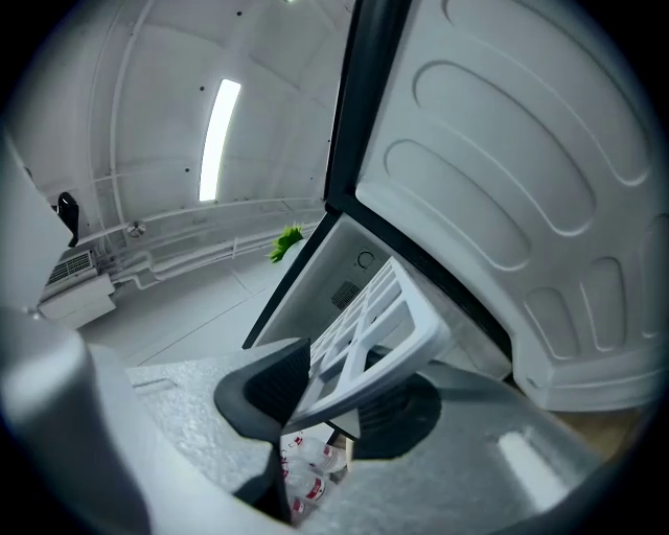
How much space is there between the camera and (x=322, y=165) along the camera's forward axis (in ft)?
11.364

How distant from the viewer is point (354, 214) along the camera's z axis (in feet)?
0.561

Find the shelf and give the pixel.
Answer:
(366, 335)

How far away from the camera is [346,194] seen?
16.1 cm

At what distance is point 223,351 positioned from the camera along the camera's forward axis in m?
1.562
